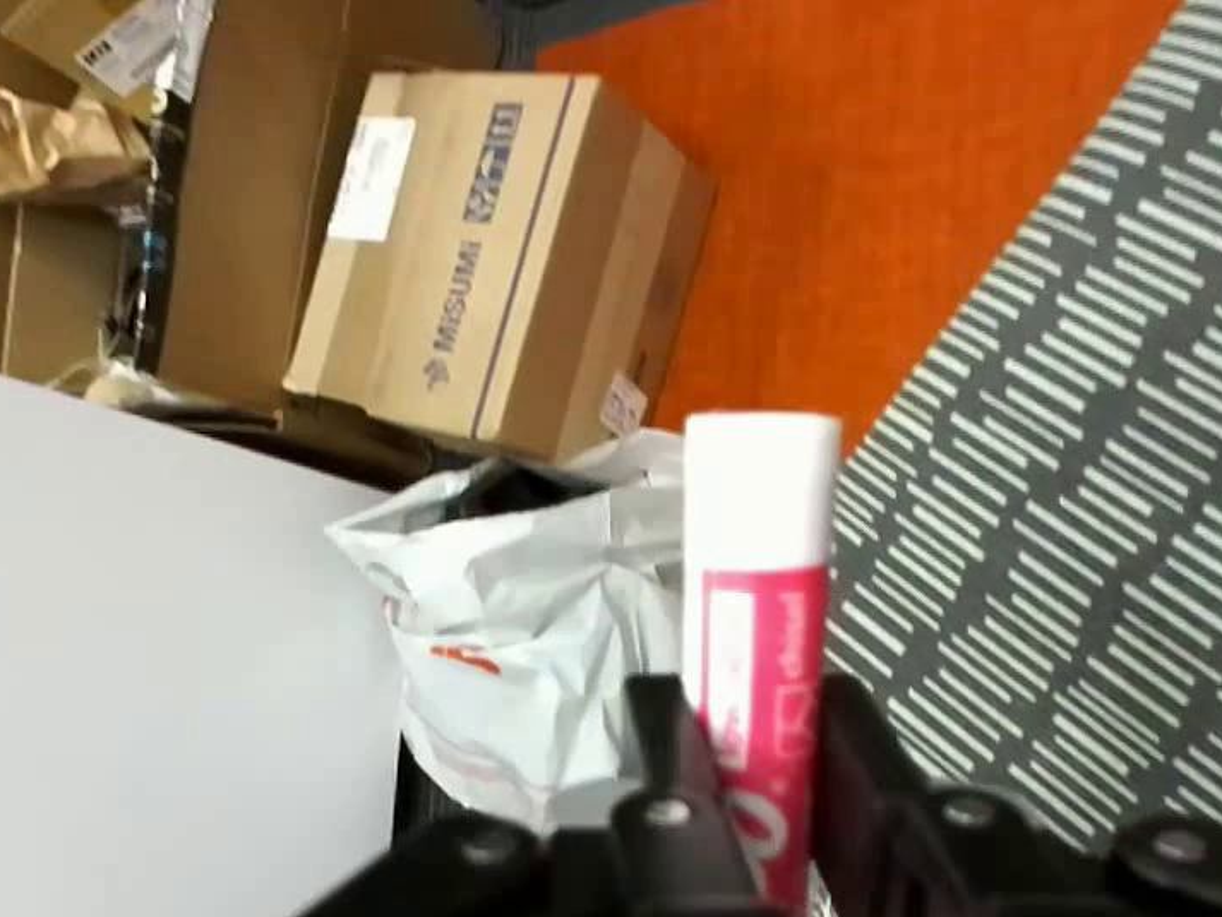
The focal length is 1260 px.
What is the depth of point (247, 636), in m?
0.974
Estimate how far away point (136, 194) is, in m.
1.131
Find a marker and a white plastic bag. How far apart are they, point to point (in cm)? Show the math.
Marker: pixel (754, 633), depth ≈ 14.9 cm
White plastic bag: pixel (521, 633), depth ≈ 90.7 cm
Gap in the image plane ≈ 2.3 cm
Depth gap = 90.7 - 14.9 = 75.8 cm
Straight-line distance = sqrt(gap in the image plane^2 + depth gap^2) = sqrt(2.3^2 + 75.8^2) = 75.8 cm
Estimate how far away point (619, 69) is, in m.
1.152
